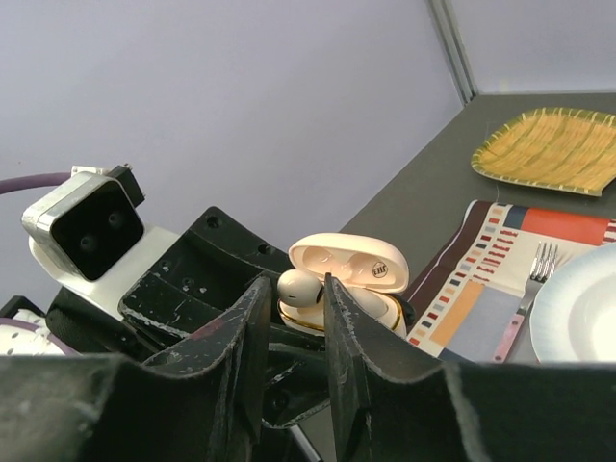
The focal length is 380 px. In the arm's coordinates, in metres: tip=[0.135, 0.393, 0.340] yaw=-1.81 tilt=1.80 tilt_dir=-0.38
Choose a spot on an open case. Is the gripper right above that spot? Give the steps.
Open case: pixel (358, 272)
Going straight down, the gripper lands at: (309, 299)
Offset right in the image ≈ 0.022 m
Offset up in the image ≈ 0.007 m
Image right, in the arm's axes = (cos(yaw), sin(yaw)) = (cos(-1.81), sin(-1.81)) = (-0.237, -0.972)
Image up, in the arm's axes = (-sin(yaw), cos(yaw)) = (0.972, -0.237)
Move = offset right × image right + offset up × image up = 0.022 × (-0.237, -0.972) + 0.007 × (0.972, -0.237) = (0.002, -0.023) m
New position = tip + move = (0.135, 0.393) + (0.002, -0.023) = (0.137, 0.370) m
Length of the move = √(0.002² + (-0.023)²) = 0.023 m
Lined up (within 0.02 m)? 0.023 ≥ 0.02, so no
